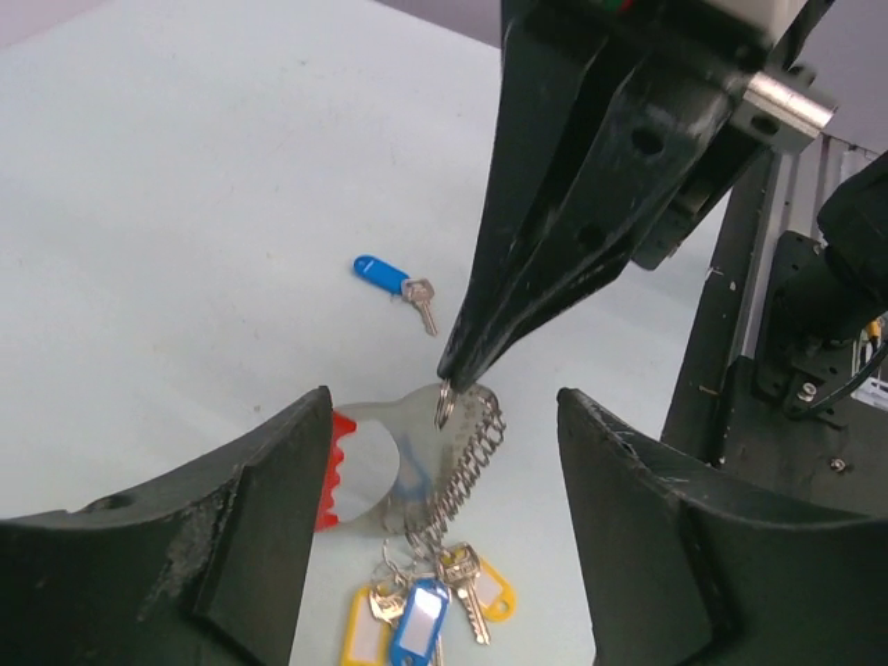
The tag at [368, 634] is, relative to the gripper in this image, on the left.
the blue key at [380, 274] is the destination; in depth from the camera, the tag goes farther
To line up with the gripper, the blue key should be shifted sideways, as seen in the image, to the right.
